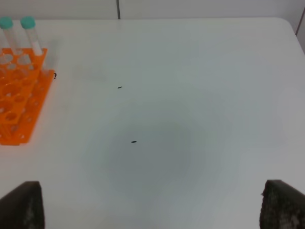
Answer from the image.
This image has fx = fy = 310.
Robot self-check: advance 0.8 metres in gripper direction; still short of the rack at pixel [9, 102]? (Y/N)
N
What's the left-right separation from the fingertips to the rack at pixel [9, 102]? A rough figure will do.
0.20 metres to the left
